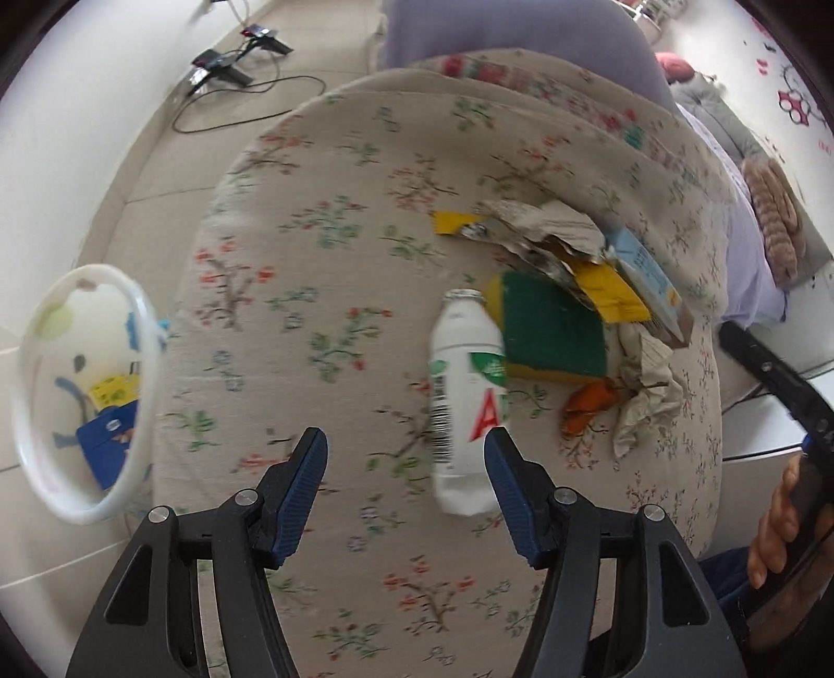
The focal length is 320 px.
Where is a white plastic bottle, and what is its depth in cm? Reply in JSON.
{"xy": [464, 402], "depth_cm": 13.4}
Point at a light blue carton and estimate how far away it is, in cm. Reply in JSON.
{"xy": [652, 282], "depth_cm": 18.3}
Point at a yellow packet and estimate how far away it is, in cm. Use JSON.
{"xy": [610, 292], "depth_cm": 15.9}
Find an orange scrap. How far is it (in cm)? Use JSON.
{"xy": [589, 407], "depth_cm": 17.4}
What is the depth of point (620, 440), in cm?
18.1
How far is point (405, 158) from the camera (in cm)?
19.2
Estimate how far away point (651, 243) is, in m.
0.198
